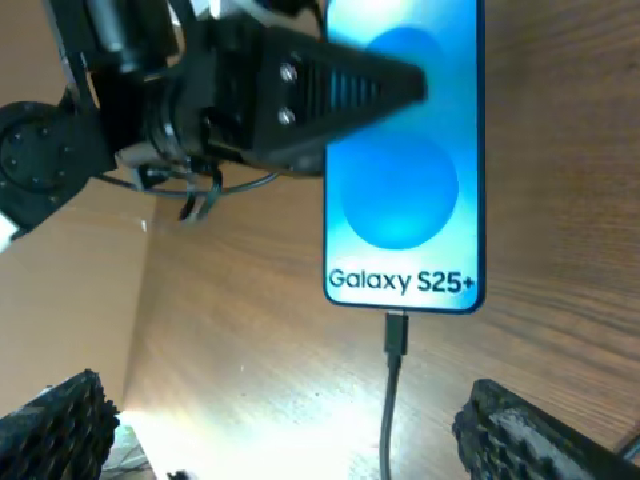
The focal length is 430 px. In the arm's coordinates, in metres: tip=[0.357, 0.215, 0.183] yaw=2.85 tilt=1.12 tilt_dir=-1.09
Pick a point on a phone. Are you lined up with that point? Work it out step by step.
Phone: at (403, 159)
Going straight down, the gripper lands at: (630, 378)
Gap right in the picture ≈ -0.035 m
Gap up in the picture ≈ 0.095 m
Picture right, in the arm's axes = (cos(yaw), sin(yaw)) = (cos(2.85), sin(2.85)) = (-0.958, 0.287)
Picture up, in the arm's axes = (-sin(yaw), cos(yaw)) = (-0.287, -0.958)
Move = gap right × picture right + gap up × picture up = -0.035 × (-0.958, 0.287) + 0.095 × (-0.287, -0.958) = (0.006, -0.101) m
Target = tip + move = (0.357, 0.215) + (0.006, -0.101) = (0.363, 0.114) m
Length of the move = √(0.006² + (-0.101)²) = 0.101 m
Lined up (within 0.02 m)? 0.101 ≥ 0.02, so no
